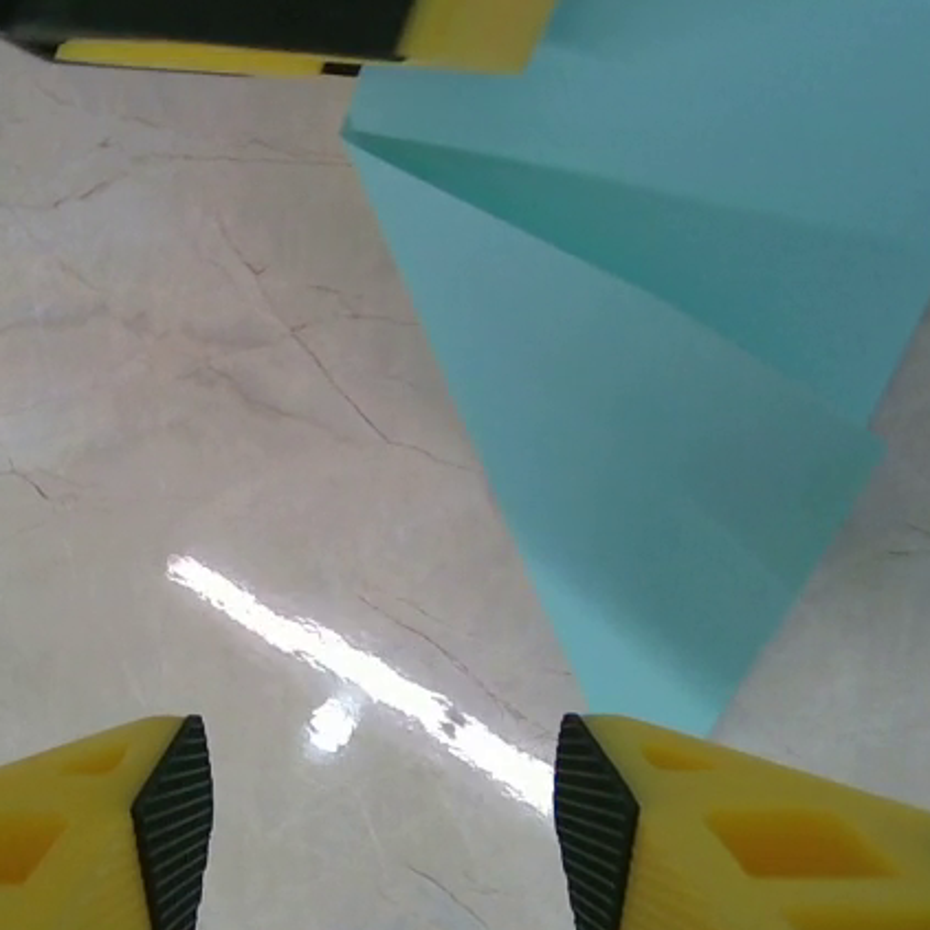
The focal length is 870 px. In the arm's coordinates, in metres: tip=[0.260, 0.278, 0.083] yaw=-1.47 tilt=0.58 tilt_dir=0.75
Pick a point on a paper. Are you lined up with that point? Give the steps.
Paper: pixel (673, 242)
Spot straight below the gripper: (526, 615)
Gap right in the picture: about 0.027 m
Gap up in the picture: about 0.067 m
Picture right, in the arm's axes = (cos(yaw), sin(yaw)) = (cos(-1.47), sin(-1.47)) = (0.101, -0.995)
Picture up, in the arm's axes = (-sin(yaw), cos(yaw)) = (0.995, 0.101)
Move = gap right * picture right + gap up * picture up = 0.027 * (0.101, -0.995) + 0.067 * (0.995, 0.101) = (0.069, -0.020) m
Goal = tip + move = (0.260, 0.278) + (0.069, -0.020) = (0.329, 0.258) m
Length of the move = sqrt(0.069^2 + (-0.020)^2) = 0.072 m
Lined up (within 0.02 m)? 0.072 >= 0.02, so no
